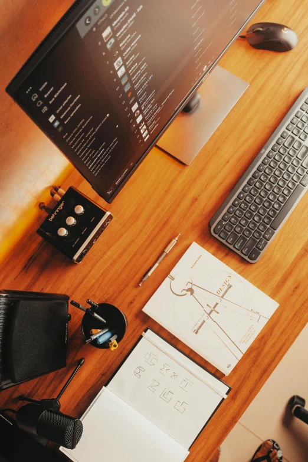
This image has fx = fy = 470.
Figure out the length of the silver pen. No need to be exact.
About 14 centimeters.
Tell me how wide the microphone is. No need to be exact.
6 centimeters, roughly.
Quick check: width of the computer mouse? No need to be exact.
Best guess: 6 centimeters.
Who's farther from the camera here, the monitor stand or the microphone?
Farther: the monitor stand
